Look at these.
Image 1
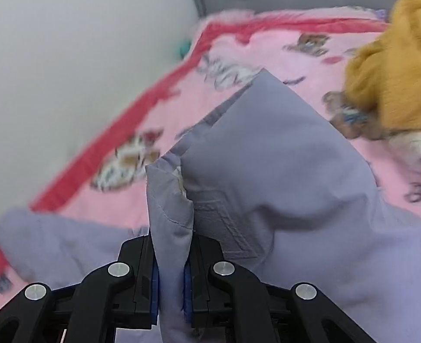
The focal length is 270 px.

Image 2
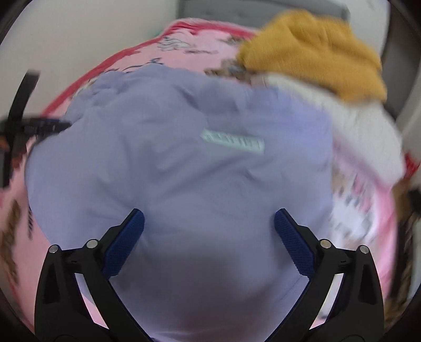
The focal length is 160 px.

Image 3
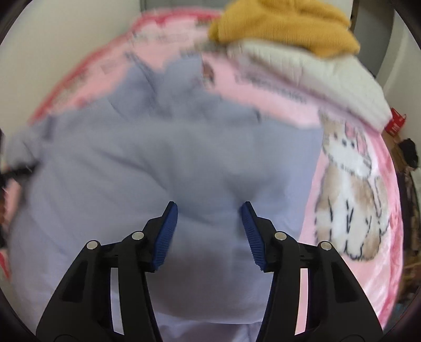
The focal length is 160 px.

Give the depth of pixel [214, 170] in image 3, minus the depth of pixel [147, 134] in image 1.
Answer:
-58.0 cm
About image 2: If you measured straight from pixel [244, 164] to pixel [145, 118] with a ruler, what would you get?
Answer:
11.8 cm
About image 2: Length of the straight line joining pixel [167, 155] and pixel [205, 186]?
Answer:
4.6 cm
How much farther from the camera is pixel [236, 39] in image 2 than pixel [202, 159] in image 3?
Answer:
62.9 cm
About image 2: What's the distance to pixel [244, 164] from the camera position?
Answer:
14.6 cm
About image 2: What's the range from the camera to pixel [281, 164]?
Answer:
14.8 cm
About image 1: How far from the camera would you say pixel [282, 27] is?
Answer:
105.8 cm
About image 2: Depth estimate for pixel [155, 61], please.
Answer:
53.5 cm
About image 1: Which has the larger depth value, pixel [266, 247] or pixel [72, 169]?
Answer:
pixel [72, 169]
